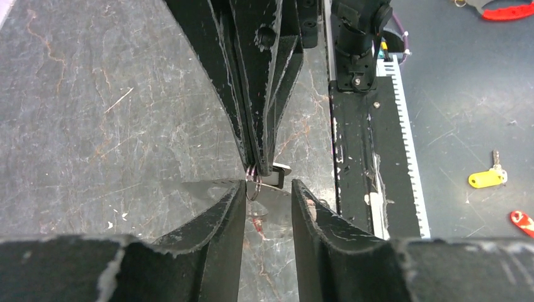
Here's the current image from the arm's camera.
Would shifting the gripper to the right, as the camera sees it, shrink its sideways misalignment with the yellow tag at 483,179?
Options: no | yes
yes
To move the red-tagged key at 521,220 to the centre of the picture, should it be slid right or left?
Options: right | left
left
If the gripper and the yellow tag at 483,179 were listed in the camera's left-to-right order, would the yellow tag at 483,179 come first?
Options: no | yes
no
